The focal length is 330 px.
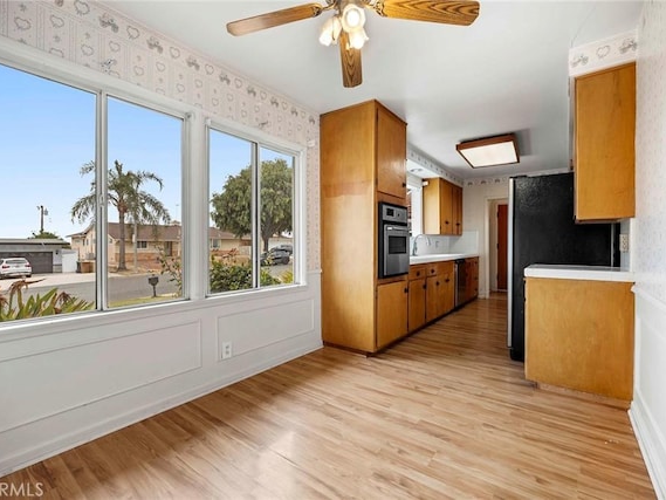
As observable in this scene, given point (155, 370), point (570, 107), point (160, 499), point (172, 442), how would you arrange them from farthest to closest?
point (570, 107), point (155, 370), point (172, 442), point (160, 499)

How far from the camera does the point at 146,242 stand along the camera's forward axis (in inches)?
87.8

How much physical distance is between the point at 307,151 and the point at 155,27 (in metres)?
1.56

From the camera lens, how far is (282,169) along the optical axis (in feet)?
10.5

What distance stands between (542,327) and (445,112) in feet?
7.32

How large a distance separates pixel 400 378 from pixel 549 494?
1.28 m

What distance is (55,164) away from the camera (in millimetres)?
1827

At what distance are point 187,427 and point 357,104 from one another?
2942mm

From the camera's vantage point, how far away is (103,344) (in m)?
1.88

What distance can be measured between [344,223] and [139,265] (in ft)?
5.99

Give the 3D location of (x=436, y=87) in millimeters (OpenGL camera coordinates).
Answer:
(884, 1395, -2814)

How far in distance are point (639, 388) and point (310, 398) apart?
6.51ft

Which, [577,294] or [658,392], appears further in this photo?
[577,294]

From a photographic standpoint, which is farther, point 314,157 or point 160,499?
point 314,157

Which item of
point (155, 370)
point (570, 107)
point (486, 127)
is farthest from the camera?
point (486, 127)

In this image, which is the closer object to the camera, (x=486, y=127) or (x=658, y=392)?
(x=658, y=392)

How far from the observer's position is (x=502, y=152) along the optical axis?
14.3ft

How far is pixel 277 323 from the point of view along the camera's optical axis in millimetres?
2968

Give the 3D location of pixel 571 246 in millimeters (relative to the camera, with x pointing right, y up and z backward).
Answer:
(2007, 31, -2757)

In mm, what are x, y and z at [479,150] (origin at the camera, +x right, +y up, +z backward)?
(1887, 1284, -4229)

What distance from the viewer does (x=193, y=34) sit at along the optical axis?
2142mm

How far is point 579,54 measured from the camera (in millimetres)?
2222

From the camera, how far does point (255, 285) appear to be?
293 centimetres
